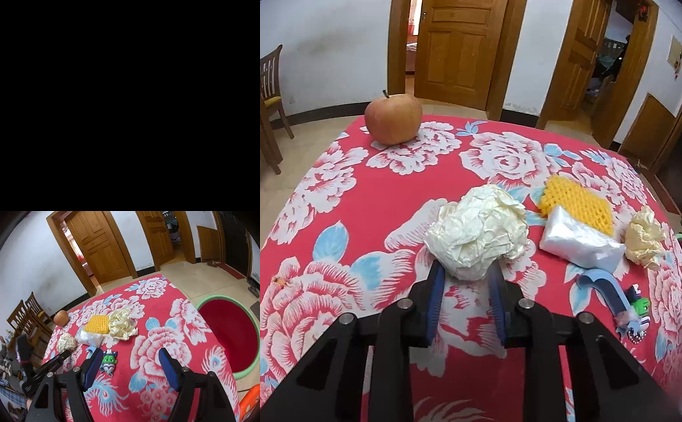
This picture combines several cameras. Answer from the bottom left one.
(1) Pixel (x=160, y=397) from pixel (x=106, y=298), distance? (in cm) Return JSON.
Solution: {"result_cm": 35.9}
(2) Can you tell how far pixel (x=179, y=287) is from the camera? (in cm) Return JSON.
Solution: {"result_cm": 113.0}
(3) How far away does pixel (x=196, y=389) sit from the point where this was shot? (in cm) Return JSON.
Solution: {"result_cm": 10.4}
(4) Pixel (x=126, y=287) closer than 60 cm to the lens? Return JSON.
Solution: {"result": true}
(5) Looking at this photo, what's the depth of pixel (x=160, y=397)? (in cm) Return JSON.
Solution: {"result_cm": 11.8}
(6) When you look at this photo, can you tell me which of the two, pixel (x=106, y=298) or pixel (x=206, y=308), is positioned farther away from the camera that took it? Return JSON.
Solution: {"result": "pixel (x=106, y=298)"}
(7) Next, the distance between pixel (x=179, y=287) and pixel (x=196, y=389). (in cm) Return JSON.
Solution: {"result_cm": 129.0}
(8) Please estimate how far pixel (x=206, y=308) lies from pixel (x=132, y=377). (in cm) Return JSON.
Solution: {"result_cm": 28.2}
